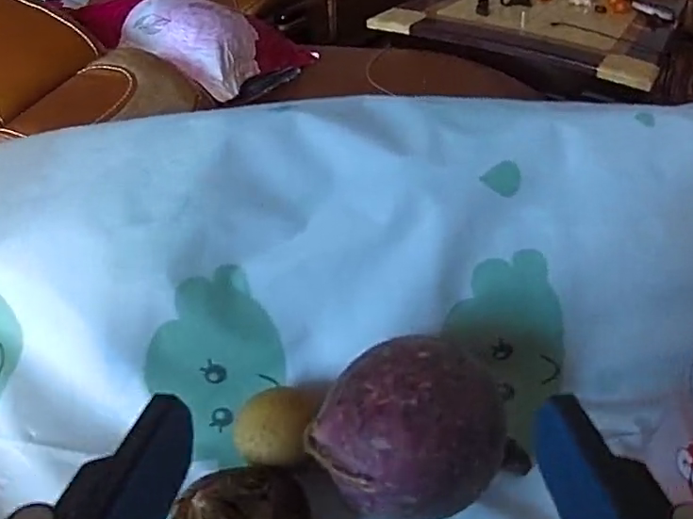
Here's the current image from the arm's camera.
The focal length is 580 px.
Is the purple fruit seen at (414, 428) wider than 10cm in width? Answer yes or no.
No

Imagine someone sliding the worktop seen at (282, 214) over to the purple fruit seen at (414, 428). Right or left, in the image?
right

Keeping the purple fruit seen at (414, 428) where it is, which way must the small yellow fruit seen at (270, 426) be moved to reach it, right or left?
right

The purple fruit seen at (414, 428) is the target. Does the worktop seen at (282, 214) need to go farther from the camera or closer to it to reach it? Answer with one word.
closer

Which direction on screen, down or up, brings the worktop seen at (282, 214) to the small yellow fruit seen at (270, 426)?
down

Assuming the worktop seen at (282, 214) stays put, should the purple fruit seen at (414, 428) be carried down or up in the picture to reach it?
up

